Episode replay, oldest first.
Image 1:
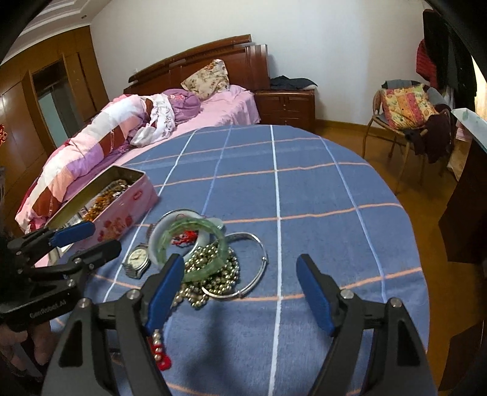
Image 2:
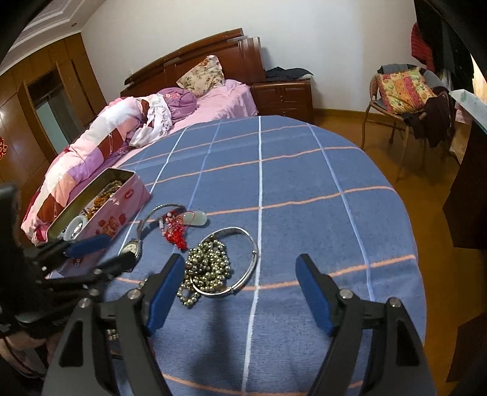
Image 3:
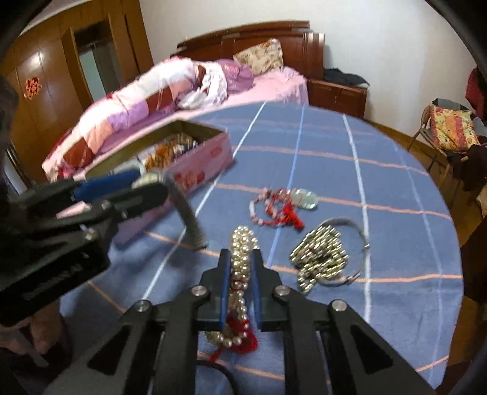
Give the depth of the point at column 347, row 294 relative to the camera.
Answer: 11.9 cm
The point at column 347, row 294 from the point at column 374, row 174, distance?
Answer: 17.2 cm
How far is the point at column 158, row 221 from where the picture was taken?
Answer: 20.3 cm
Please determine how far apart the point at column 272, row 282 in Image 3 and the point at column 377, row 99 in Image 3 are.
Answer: 209.1 cm
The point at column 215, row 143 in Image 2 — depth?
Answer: 33.2 cm
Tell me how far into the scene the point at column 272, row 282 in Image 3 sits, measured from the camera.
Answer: 8.5 cm
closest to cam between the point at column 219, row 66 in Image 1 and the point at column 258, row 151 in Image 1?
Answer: the point at column 258, row 151 in Image 1
